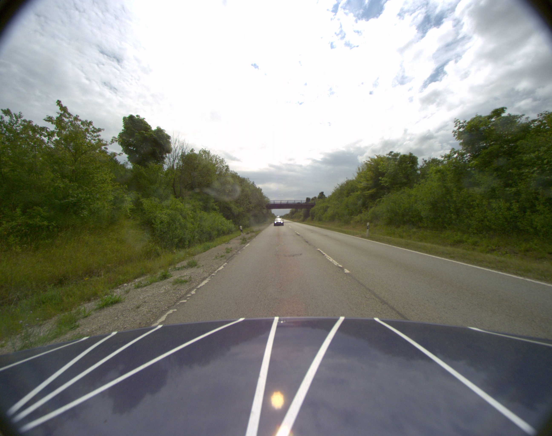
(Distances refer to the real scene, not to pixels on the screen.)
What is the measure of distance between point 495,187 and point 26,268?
17.3 m

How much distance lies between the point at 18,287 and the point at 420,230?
1850 cm

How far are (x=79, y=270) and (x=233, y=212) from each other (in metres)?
19.9

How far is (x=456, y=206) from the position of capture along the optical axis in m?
11.1

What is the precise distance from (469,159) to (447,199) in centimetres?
324

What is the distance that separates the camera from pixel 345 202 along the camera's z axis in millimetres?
32986

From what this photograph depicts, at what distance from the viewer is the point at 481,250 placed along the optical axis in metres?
8.54

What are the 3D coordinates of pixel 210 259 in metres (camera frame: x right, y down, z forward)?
(-2.93, 1.74, 8.59)

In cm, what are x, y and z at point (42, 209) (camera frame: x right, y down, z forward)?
(-795, -36, 657)

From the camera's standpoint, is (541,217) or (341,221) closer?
(541,217)

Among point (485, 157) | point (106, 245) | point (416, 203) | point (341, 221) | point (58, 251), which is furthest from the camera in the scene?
point (341, 221)

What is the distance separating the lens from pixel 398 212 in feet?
51.7

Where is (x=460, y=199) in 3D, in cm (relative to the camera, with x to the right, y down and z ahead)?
(1000, -114, 1060)

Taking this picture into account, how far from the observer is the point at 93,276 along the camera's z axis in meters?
5.63

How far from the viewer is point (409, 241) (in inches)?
494

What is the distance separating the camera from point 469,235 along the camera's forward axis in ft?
33.2

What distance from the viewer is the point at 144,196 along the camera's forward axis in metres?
12.7

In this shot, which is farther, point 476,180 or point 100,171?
point 476,180

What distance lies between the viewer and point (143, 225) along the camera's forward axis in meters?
10.7

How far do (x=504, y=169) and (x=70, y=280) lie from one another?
1811cm

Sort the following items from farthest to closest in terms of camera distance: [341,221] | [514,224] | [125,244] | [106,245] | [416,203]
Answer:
[341,221], [416,203], [514,224], [125,244], [106,245]

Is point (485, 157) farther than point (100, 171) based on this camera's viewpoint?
Yes

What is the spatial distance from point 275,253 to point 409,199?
43.5 ft
